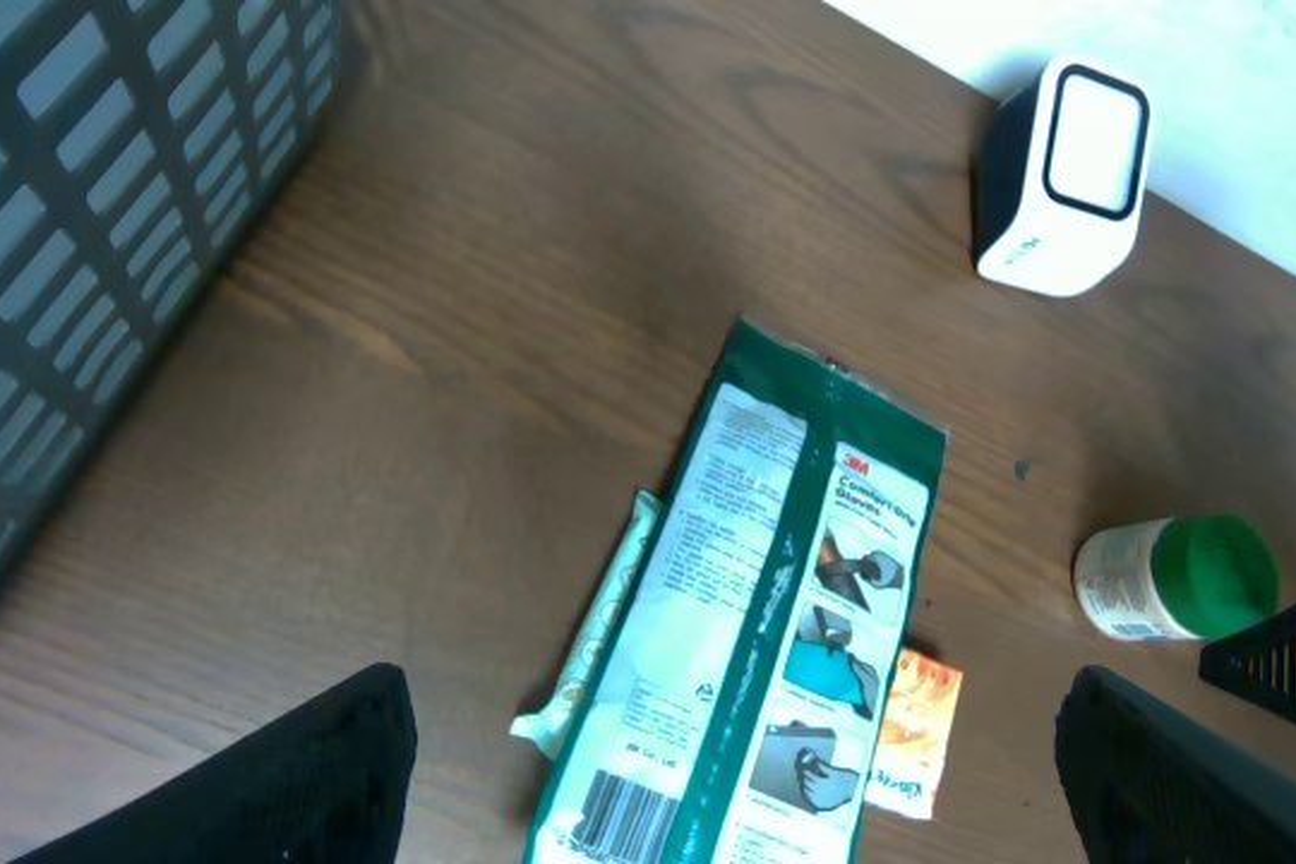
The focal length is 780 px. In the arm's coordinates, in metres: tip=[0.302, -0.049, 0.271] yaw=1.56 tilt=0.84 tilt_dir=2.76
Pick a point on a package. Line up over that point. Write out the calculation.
Package: at (711, 769)
Spot straight below the gripper: (489, 685)
Gap right in the image ≈ 0.089 m
Gap up in the image ≈ -0.032 m
Image right, in the arm's axes = (cos(yaw), sin(yaw)) = (cos(1.56), sin(1.56)) = (0.011, 1.000)
Image up, in the arm's axes = (-sin(yaw), cos(yaw)) = (-1.000, 0.011)
Move = gap right × image right + gap up × image up = 0.089 × (0.011, 1.000) + (-0.032) × (-1.000, 0.011) = (0.033, 0.089) m
Goal = tip + move = (0.302, -0.049) + (0.033, 0.089) = (0.335, 0.040) m
Length of the move = √(0.033² + 0.089²) = 0.095 m
Lined up before moving (within 0.02 m)? 0.095 ≥ 0.02, so no
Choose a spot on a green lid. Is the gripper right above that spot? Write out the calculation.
Green lid: at (1213, 565)
Spot straight below the gripper: (489, 685)
Gap right in the image ≈ 0.348 m
Gap up in the image ≈ 0.064 m
Image right, in the arm's axes = (cos(yaw), sin(yaw)) = (cos(1.56), sin(1.56)) = (0.011, 1.000)
Image up, in the arm's axes = (-sin(yaw), cos(yaw)) = (-1.000, 0.011)
Move = gap right × image right + gap up × image up = 0.348 × (0.011, 1.000) + 0.064 × (-1.000, 0.011) = (-0.060, 0.349) m
Goal = tip + move = (0.302, -0.049) + (-0.060, 0.349) = (0.242, 0.300) m
Length of the move = √((-0.060)² + 0.349²) = 0.354 m
Lined up (within 0.02 m)? 0.354 ≥ 0.02, so no
